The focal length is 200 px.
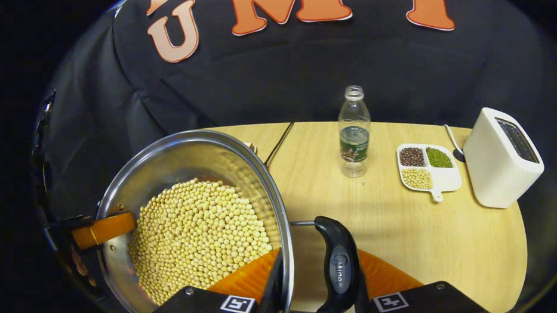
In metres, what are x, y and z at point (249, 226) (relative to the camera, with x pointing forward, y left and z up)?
(0.182, 0.032, -0.080)

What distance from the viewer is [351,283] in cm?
8.0

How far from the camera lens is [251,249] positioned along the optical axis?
164mm

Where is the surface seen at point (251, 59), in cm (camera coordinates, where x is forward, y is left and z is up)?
(52.1, 9.6, 34.2)

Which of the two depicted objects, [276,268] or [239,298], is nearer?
[239,298]

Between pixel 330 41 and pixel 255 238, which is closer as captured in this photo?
pixel 255 238

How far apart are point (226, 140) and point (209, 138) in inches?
1.11

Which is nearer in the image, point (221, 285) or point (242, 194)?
point (221, 285)

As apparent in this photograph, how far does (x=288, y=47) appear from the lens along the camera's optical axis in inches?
18.39

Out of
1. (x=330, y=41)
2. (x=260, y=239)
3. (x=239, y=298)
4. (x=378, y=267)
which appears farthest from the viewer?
(x=330, y=41)

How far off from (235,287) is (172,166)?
8.28 inches

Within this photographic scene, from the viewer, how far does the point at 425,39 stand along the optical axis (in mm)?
309

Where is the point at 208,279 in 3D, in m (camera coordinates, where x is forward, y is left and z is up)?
(0.150, 0.081, -0.141)

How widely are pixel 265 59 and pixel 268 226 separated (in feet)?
1.762

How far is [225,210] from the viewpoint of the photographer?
202 millimetres

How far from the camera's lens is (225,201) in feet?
0.690

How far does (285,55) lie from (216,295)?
594 mm

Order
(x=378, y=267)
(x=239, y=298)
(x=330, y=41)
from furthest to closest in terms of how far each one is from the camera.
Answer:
(x=330, y=41), (x=378, y=267), (x=239, y=298)

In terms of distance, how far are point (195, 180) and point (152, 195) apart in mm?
87

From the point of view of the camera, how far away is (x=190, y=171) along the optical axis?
0.244 meters

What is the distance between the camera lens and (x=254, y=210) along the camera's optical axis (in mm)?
193

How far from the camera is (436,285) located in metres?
0.045

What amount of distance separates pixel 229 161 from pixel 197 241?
112 mm
